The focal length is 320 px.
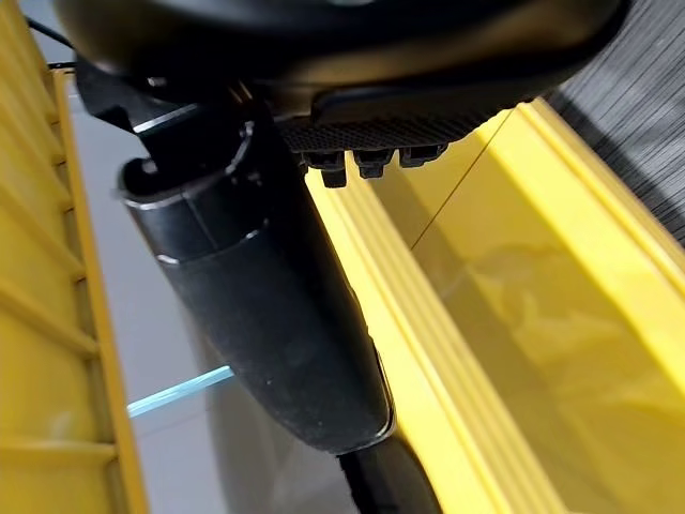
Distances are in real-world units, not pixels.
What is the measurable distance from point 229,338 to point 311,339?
19mm

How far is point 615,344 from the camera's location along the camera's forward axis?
0.514 metres

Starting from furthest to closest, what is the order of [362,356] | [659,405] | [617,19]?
1. [659,405]
2. [362,356]
3. [617,19]

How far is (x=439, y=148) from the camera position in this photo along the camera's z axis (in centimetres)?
8.9

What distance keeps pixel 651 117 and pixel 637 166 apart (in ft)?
0.276

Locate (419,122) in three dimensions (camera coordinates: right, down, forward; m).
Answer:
(0.015, -0.028, 0.064)

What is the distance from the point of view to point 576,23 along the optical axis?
46 mm

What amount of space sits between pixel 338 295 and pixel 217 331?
1.14 inches

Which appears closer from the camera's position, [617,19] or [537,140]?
[617,19]

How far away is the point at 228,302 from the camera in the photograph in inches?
2.66

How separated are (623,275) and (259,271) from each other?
23.81 inches

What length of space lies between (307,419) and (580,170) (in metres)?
0.598

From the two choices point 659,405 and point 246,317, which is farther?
point 659,405

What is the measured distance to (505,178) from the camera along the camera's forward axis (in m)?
0.615

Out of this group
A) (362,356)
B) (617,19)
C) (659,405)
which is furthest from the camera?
(659,405)

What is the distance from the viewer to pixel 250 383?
85mm

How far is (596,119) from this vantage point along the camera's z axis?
0.629 metres

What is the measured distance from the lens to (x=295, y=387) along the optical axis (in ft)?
0.276

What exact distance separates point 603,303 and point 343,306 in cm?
60.6

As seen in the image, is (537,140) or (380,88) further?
(537,140)

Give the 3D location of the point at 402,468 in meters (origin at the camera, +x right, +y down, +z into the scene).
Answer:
(0.061, 0.207, 0.326)

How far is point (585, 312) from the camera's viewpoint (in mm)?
544

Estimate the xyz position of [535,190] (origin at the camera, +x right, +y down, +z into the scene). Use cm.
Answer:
(34.0, -13.1, 57.0)
